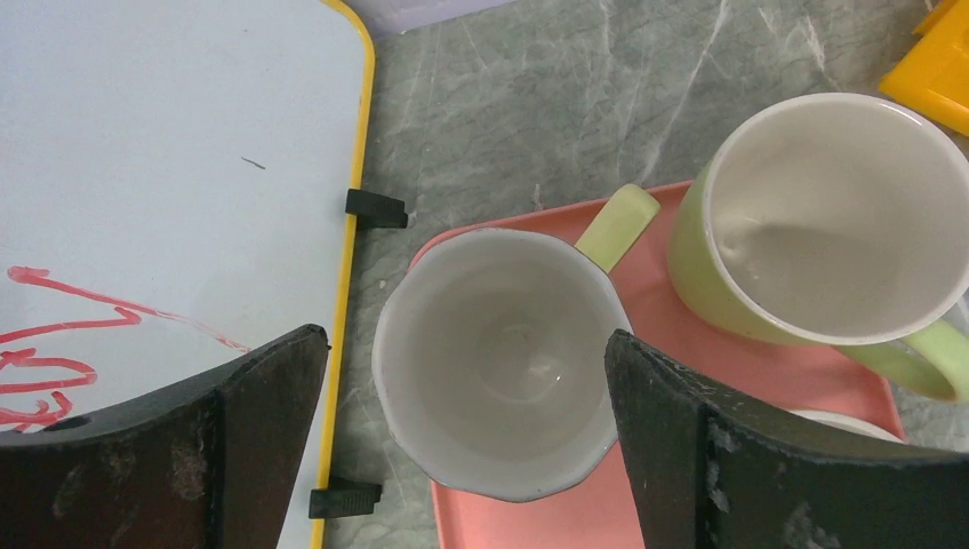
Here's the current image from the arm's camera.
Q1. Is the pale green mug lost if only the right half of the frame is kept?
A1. No

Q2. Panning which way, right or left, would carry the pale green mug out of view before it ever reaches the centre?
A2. Left

